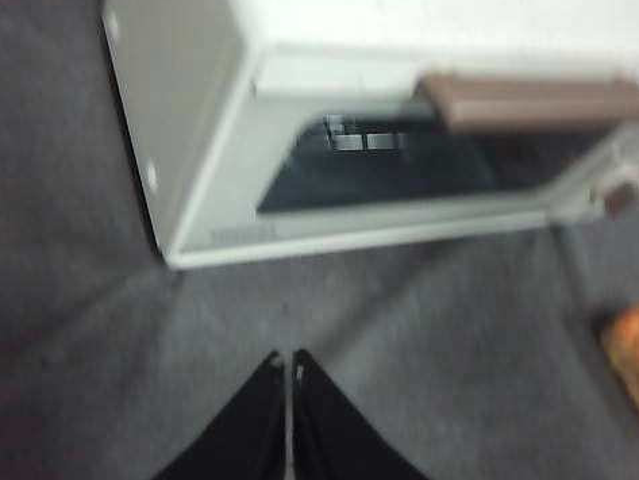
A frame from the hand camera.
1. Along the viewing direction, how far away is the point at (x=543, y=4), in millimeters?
About 296 millimeters
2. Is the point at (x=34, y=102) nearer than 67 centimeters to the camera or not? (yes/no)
Yes
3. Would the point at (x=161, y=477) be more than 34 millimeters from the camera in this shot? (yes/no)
Yes
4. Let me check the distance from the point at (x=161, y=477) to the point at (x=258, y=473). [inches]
About 0.5 inches
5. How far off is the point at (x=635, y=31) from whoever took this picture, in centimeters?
About 31.8 centimeters
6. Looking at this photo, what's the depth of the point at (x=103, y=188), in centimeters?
About 39.9 centimeters
